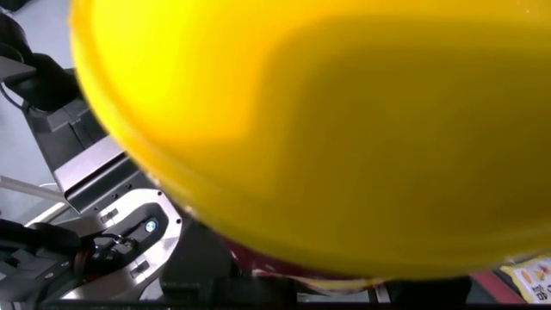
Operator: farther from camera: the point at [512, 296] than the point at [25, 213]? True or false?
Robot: false
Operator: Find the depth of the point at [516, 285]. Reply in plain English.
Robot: From the lens, the point at [516, 285] is about 537 millimetres away.
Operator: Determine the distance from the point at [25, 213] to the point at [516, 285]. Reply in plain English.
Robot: Between the point at [25, 213] and the point at [516, 285], the distance is 1975 millimetres.
